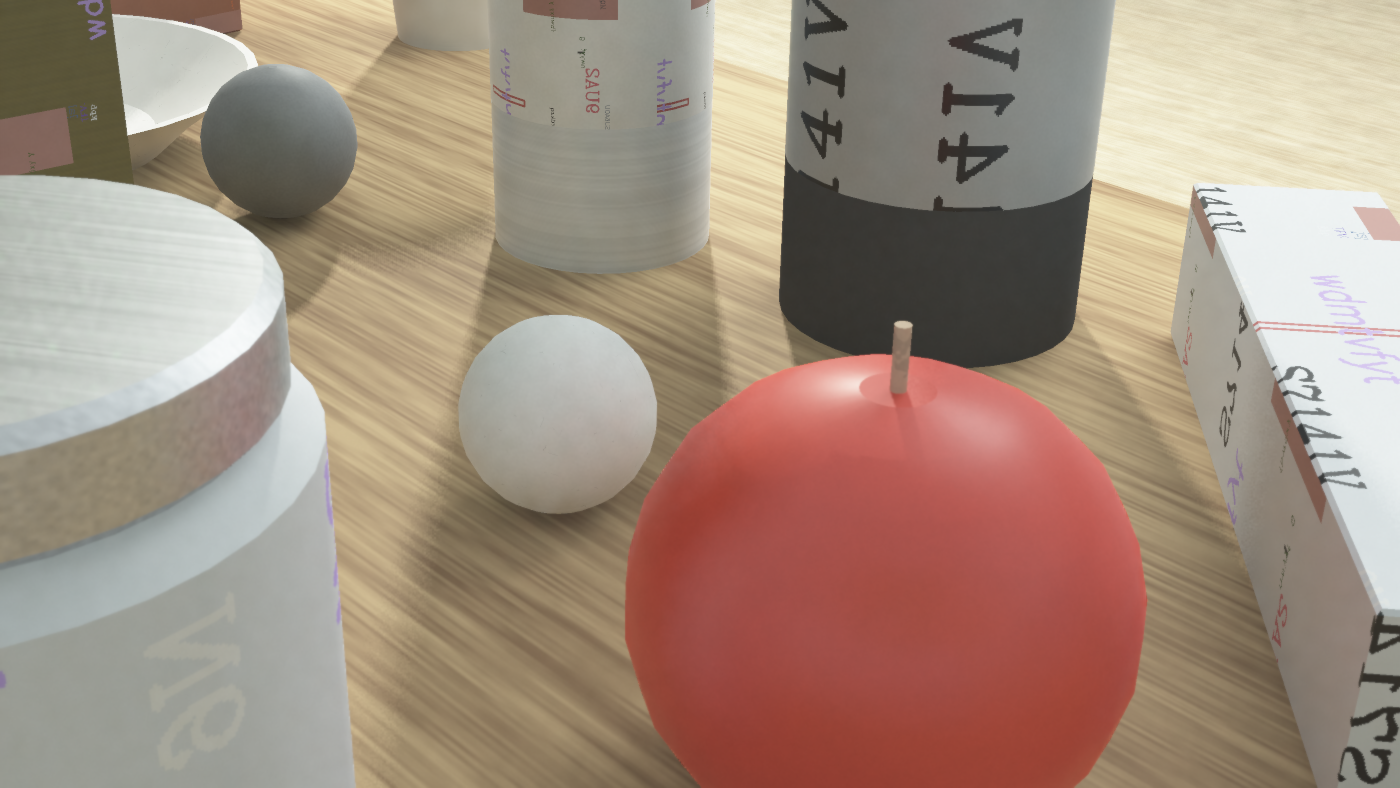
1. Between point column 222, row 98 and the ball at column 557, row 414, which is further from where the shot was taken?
Point column 222, row 98
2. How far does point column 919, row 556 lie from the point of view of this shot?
Approx. 23.2 cm
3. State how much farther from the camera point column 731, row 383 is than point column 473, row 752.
Approx. 12.4 cm
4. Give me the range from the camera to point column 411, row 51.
Approx. 65.8 cm
